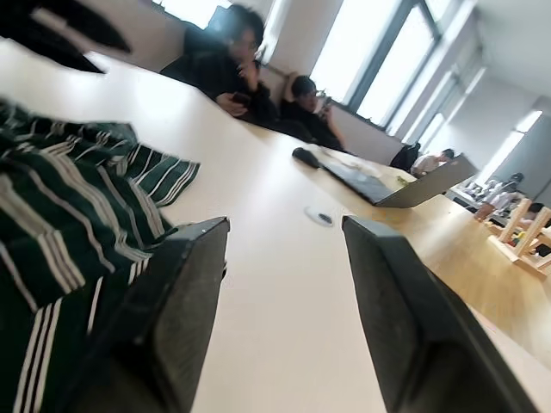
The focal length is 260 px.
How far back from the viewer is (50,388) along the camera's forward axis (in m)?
0.116

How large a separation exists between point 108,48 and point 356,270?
0.281 meters

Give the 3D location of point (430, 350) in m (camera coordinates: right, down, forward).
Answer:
(0.031, 0.027, 0.053)

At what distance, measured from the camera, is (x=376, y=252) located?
7.1cm

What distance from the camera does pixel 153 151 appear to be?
0.346m

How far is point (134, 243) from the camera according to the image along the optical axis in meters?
0.212

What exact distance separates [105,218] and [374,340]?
22.6cm

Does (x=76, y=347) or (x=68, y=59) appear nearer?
(x=76, y=347)

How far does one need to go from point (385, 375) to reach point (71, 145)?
350 mm

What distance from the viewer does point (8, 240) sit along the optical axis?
6.47 inches

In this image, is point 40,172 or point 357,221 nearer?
point 357,221

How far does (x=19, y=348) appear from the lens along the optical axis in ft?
0.403

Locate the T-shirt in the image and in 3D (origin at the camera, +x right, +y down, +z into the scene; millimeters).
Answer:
[60,207], at (-171, -8, 204)

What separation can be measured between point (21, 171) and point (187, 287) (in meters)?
0.243

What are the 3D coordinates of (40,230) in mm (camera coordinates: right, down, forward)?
(-167, 9, 181)

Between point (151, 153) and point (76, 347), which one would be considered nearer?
point (76, 347)

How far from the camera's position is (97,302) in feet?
0.527

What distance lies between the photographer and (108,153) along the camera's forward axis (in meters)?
0.295
